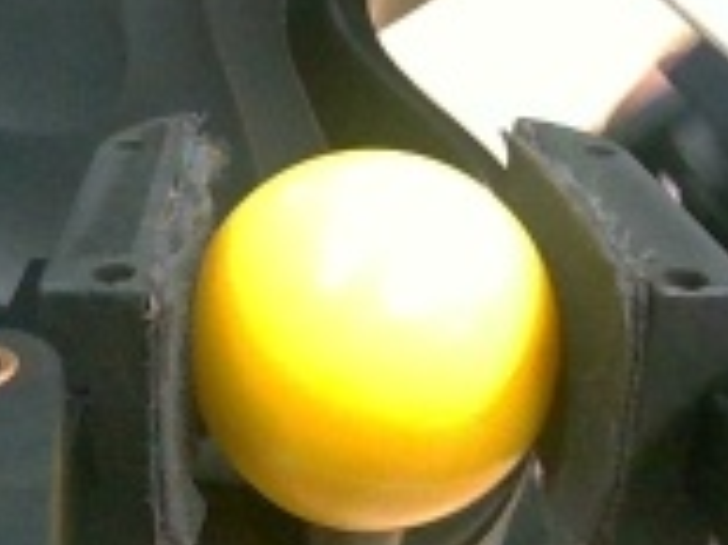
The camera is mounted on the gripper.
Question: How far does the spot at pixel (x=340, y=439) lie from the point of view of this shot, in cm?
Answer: 8.4cm

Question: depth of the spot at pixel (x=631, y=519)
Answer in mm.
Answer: 84mm

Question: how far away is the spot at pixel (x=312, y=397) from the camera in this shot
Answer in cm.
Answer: 8.4cm

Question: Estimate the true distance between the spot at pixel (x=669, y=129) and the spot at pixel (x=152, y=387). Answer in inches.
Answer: 5.8in

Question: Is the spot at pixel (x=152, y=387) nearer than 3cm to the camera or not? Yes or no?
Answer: No

